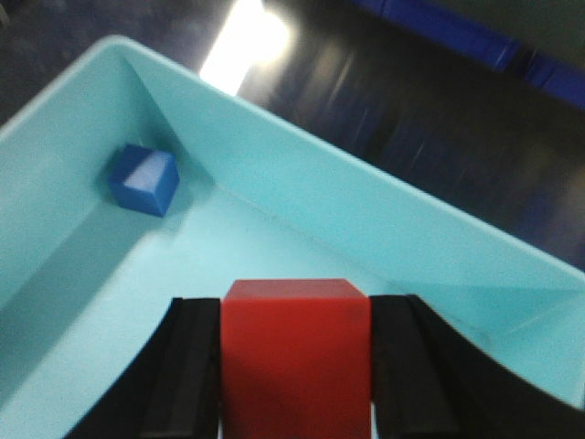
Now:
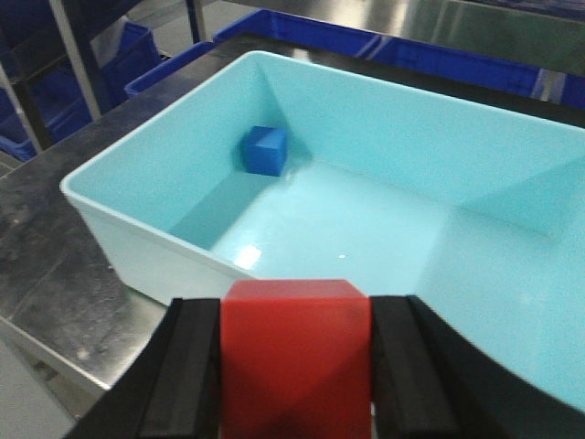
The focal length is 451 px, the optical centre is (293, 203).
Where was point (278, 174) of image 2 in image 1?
[161, 213]
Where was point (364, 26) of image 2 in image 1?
out of view
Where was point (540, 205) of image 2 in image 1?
[488, 309]
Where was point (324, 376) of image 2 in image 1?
moved
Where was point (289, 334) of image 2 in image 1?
moved
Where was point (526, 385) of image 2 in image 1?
on the gripper
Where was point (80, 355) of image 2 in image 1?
out of view
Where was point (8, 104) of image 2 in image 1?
out of view
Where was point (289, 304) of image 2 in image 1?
moved
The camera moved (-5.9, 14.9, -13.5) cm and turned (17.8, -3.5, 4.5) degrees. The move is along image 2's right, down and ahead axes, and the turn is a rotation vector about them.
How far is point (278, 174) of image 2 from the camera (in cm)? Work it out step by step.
In image 1: (161, 213)
Lens distortion: small
With the camera's turn undone = (161, 213) rotated by (-17.8, 3.5, -4.5) degrees = (190, 367)
Parallax in y = 367 - 174 = 193 px
Pixels from centre = 367 - 203 = 164 px
Depth = (focal length · move down - pixels from centre · move ahead) / parallax = (451 · 14.9 - 164 · (-13.5)) / 193 = (6719.9 - (-2214)) / 193 = 8933.9 / 193 = 46.3 cm
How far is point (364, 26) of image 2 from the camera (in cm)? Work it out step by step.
In image 1: out of view, so can't triangulate
Depth by eye ≈ 62.7 cm
